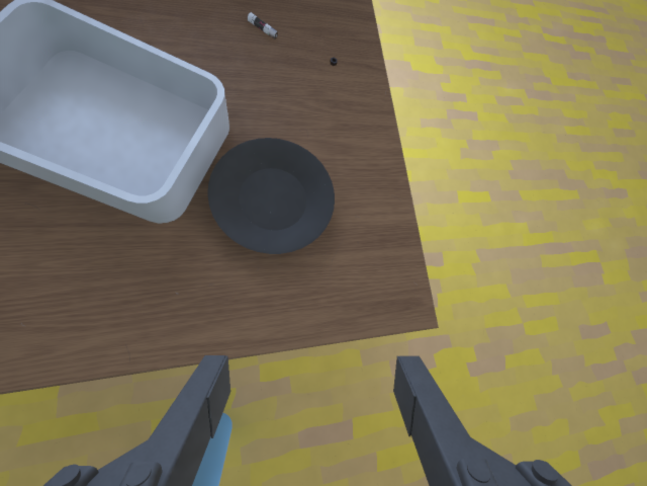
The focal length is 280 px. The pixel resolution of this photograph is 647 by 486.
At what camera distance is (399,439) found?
1.025 metres

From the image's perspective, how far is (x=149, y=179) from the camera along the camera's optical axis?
1.010 ft

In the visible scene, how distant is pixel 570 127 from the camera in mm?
1676

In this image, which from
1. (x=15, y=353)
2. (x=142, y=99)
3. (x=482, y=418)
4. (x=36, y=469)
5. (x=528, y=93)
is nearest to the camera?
(x=15, y=353)

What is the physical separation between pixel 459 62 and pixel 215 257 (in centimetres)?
188.4

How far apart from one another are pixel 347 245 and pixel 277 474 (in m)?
0.957

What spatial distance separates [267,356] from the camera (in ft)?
3.272

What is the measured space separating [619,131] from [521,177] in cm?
93.2

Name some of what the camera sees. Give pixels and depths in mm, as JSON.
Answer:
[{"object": "bin", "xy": [104, 111], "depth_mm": 316}, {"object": "battery", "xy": [262, 25], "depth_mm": 387}, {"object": "plate", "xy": [271, 195], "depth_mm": 333}]

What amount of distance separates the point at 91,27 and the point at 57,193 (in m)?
0.171

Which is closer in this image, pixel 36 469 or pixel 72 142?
pixel 72 142

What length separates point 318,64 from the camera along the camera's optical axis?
40.3 cm

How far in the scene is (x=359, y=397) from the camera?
103.1cm

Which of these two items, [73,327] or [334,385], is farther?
[334,385]

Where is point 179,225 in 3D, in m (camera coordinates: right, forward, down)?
(-0.156, 0.306, -0.019)

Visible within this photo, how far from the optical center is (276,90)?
1.235 feet

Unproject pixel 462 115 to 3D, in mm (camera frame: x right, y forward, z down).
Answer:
(738, 1503, -674)

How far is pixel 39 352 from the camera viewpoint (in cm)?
25.2
